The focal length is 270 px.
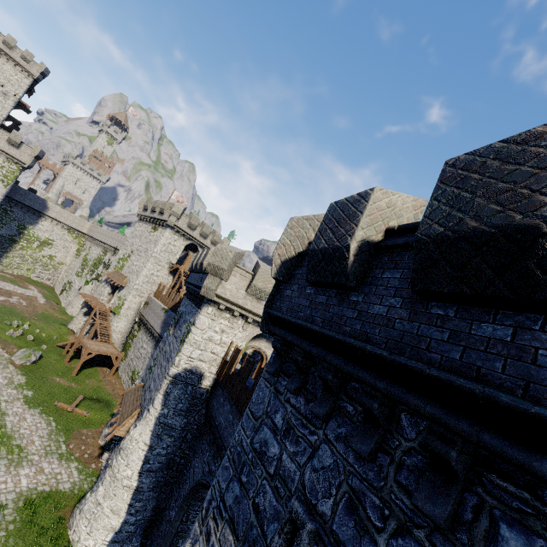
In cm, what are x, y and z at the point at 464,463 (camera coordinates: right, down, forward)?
(186, 185, 267)

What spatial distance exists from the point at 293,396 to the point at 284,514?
71.2 inches

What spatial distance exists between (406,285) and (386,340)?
83cm

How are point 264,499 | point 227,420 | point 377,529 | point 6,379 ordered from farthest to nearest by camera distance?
point 6,379 → point 227,420 → point 264,499 → point 377,529

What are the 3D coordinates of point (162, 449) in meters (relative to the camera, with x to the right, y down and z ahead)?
(-6.17, 9.79, 15.25)

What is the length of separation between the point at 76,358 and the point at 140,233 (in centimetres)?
1900

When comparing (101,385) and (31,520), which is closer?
(31,520)

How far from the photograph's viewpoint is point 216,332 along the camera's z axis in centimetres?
1673

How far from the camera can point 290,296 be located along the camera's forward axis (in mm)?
6602

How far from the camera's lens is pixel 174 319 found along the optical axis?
23.7m

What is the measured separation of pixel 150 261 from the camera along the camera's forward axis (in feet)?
124

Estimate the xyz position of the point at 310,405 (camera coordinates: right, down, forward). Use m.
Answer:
(0.68, 2.40, 4.98)

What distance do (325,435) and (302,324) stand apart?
1928 mm

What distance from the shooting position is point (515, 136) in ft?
9.44

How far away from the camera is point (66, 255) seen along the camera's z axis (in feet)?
195

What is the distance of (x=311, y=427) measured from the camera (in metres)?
4.71

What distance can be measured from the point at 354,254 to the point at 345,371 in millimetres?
1859

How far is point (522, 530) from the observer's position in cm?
225

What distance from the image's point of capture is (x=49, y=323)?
37438 millimetres

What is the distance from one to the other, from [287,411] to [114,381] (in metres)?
33.5

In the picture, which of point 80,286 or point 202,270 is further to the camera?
point 80,286

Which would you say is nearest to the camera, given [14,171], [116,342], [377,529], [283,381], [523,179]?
[523,179]

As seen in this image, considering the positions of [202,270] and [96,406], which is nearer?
[202,270]
